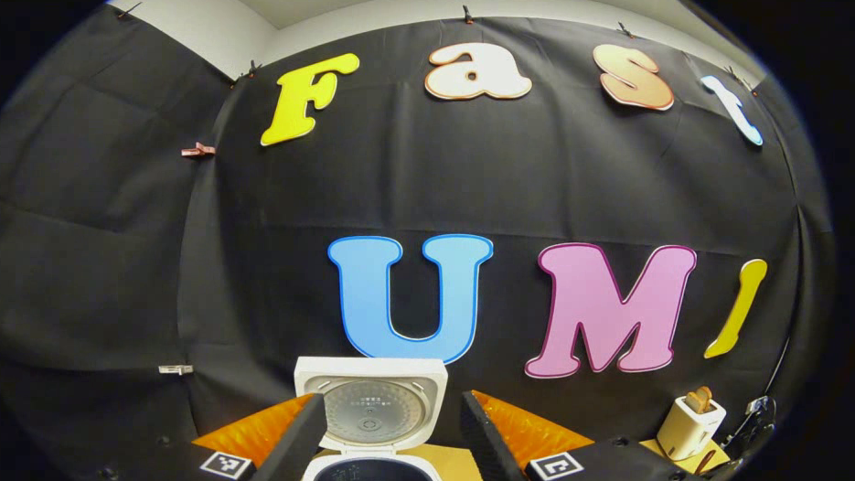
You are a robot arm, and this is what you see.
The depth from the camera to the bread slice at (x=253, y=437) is 8.9 cm.
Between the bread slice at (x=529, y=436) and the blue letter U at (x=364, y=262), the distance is 52.1 cm.
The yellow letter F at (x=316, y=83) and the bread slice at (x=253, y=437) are 85.9 cm apart.
